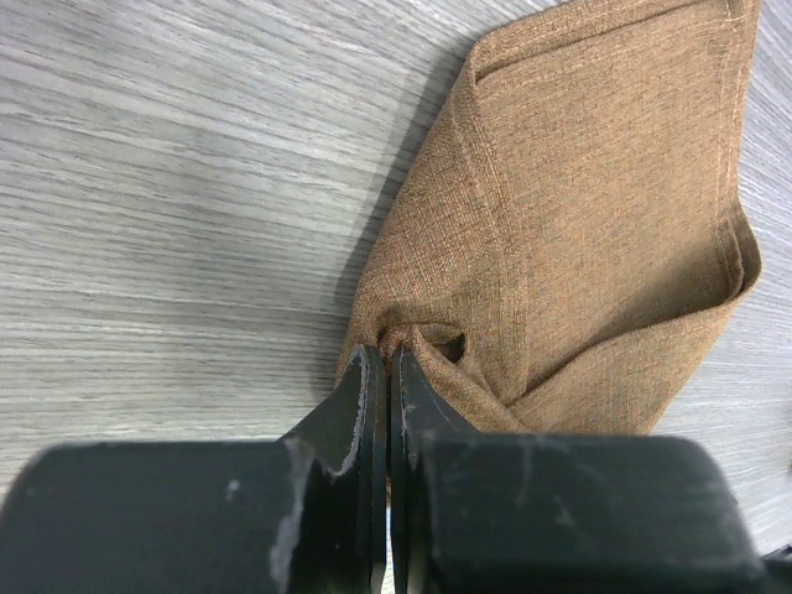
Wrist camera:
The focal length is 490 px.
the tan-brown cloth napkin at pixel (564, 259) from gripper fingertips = 9.6 cm
